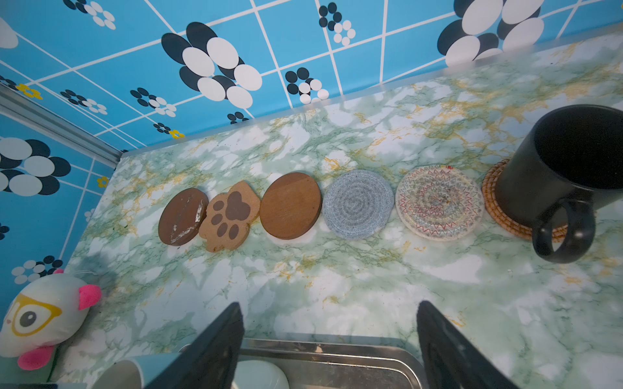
The black mug at (x=535, y=189) is positioned to the gripper's right.
For the fingers to line up with the rattan coaster at (x=509, y=224), the hand should shift 8.6 inches right.
The range from the camera to the rattan coaster at (x=509, y=224) is 10.2 inches.
